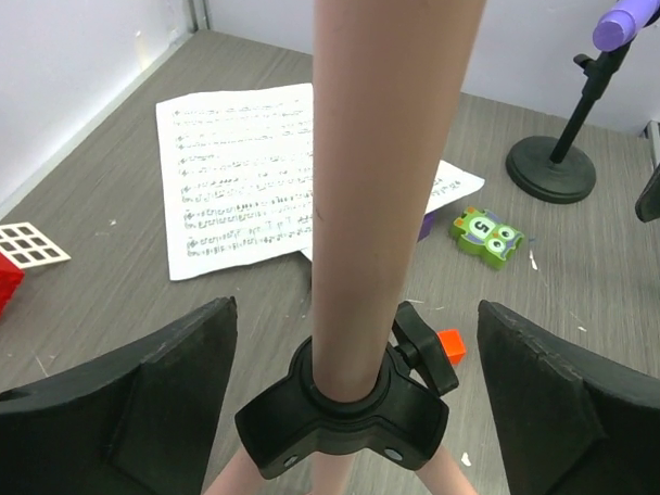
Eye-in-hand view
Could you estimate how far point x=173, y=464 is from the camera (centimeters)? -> ~10.3 centimeters
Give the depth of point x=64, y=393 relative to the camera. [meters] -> ~0.076 meters
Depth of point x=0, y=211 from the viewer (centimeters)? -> ~51.7 centimeters
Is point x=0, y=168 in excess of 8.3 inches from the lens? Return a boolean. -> True
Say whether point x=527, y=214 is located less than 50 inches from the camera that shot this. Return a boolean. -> True
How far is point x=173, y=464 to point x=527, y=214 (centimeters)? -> ~52.2 centimeters
